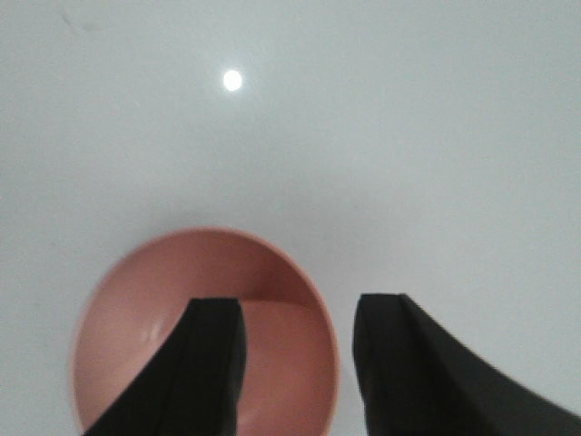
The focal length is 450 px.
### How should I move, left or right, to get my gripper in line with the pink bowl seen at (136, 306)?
Left, as far as I can tell.

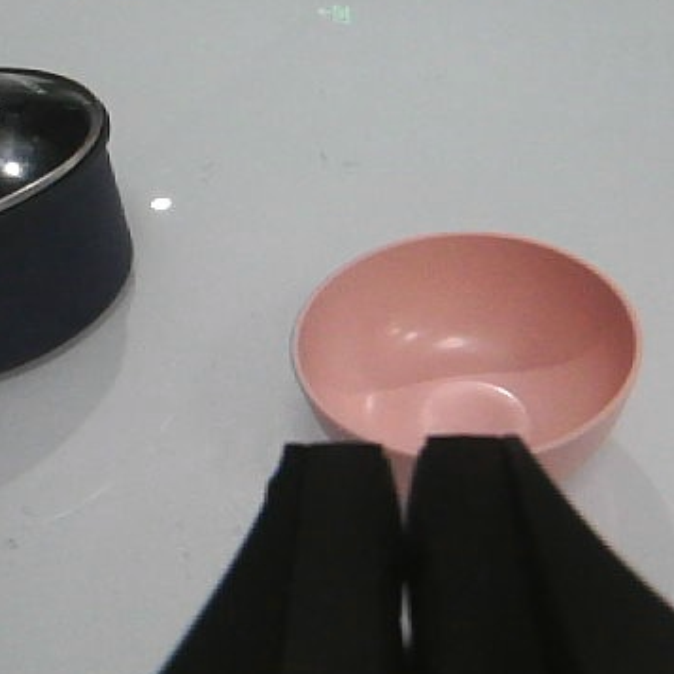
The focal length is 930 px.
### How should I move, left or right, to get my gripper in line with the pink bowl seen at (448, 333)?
Right, as far as I can tell.

